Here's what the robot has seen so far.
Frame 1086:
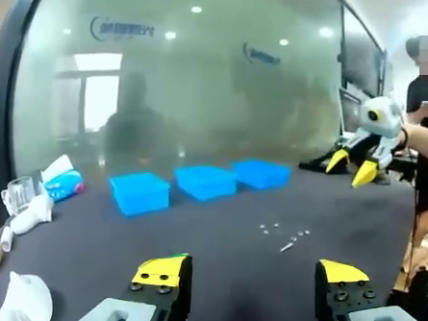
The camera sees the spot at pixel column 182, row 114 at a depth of 73 cm.
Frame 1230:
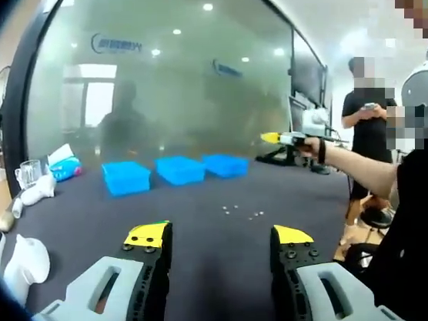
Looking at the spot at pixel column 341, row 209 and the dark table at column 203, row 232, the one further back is the spot at pixel column 341, row 209.
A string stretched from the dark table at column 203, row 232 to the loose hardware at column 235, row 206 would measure 12 cm.
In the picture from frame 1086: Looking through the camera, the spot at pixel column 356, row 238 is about 27 cm away.
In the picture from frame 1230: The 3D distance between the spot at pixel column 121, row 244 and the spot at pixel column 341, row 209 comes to 48 cm.
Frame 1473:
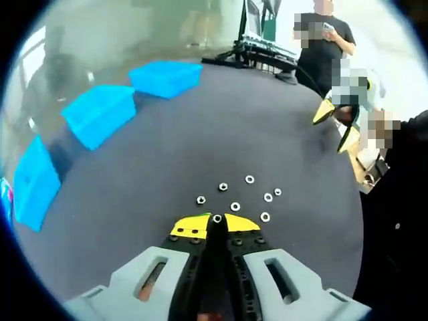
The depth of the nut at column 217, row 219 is 12 cm.
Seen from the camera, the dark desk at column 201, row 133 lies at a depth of 20 cm.
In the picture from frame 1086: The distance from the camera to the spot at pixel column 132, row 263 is 24 cm.
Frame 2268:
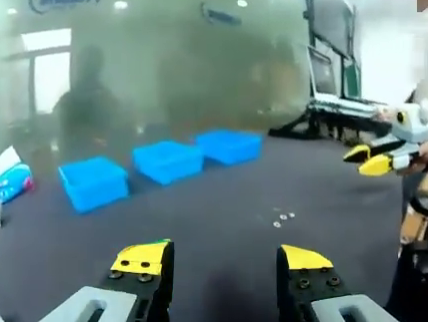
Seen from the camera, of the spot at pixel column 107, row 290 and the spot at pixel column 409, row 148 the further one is the spot at pixel column 409, row 148.
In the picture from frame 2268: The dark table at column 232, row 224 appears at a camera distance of 29 cm.
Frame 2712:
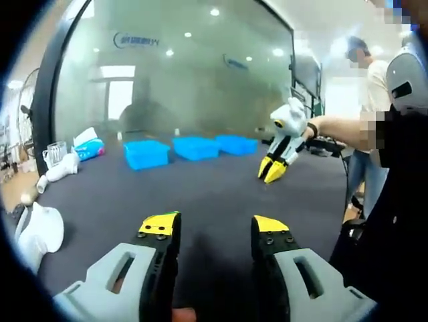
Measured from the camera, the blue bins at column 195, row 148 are 44 cm away.
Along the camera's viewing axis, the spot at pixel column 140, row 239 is 6 cm out.
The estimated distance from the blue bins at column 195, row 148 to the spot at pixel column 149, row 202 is 25 cm.
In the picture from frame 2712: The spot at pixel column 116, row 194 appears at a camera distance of 21 cm.
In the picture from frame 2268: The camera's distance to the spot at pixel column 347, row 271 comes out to 18 cm.
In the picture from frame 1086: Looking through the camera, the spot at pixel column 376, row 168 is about 26 cm away.
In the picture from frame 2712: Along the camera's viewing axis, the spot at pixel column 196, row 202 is 23 cm out.
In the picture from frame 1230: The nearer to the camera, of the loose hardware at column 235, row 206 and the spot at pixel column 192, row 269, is the spot at pixel column 192, row 269.
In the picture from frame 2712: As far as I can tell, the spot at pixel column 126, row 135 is 53 cm from the camera.
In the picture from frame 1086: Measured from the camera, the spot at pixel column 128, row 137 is 64 cm away.
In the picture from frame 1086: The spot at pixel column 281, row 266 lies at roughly 23 cm from the camera.
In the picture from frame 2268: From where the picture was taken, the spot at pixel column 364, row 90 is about 191 cm away.
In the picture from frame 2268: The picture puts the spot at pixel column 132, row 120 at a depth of 64 cm.
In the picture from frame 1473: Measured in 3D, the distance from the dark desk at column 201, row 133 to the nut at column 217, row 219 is 12 cm.
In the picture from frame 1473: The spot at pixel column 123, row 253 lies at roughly 8 cm from the camera.
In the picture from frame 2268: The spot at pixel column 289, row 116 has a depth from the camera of 125 cm.
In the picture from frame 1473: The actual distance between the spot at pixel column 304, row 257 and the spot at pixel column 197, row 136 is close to 20 cm.
